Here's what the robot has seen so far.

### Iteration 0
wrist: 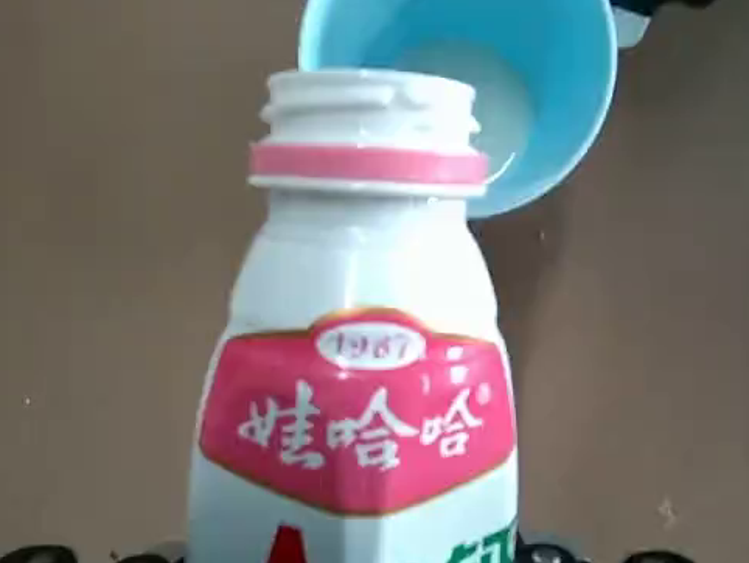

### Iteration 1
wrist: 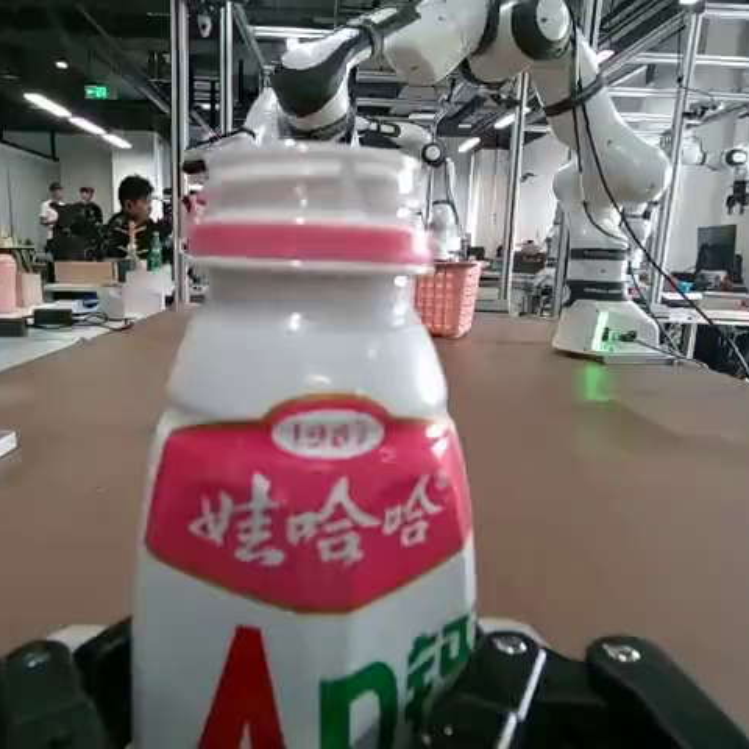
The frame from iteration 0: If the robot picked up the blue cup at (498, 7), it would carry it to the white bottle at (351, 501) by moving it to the left in the frame.
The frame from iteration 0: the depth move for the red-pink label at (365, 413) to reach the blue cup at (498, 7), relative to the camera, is farther
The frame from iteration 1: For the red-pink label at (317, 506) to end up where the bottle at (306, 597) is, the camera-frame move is 0.2 centimetres to the left, 1.3 centimetres down and 0.0 centimetres forward.
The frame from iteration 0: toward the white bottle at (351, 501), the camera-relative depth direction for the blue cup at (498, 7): closer
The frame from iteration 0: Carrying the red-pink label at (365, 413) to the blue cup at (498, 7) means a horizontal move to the right in the frame.
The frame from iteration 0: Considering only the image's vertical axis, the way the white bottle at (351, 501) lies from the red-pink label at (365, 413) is down.
